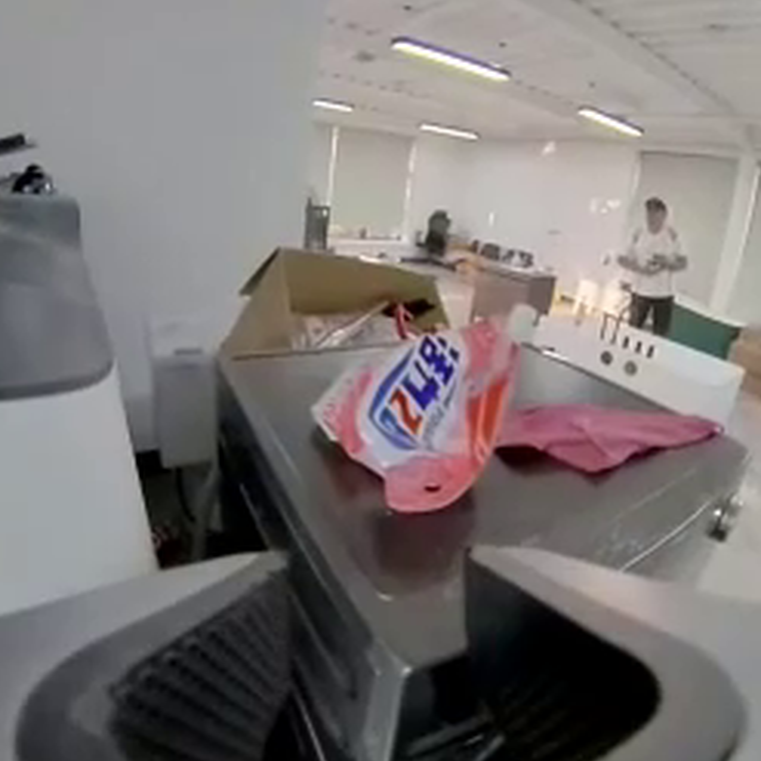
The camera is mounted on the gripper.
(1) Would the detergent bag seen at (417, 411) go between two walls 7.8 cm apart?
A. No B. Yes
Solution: A
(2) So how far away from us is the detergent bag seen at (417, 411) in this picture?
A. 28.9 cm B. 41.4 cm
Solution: B
